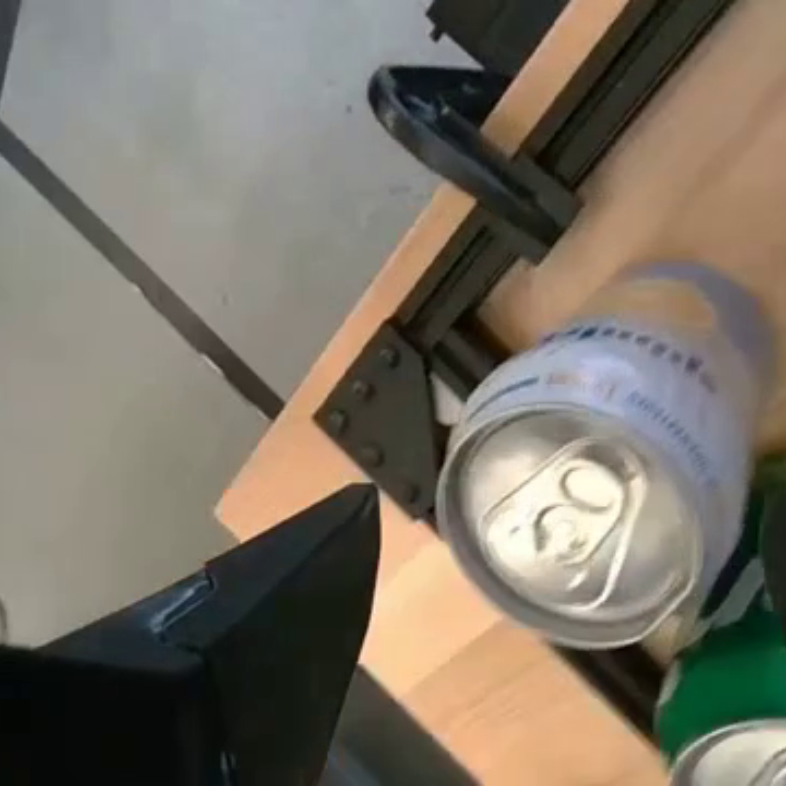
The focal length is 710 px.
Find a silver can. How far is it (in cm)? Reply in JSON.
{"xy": [599, 455], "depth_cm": 13.3}
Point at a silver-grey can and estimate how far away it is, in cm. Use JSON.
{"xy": [763, 752], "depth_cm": 14.5}
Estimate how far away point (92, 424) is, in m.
1.754
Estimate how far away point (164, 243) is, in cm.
144.1
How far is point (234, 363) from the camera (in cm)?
148.5
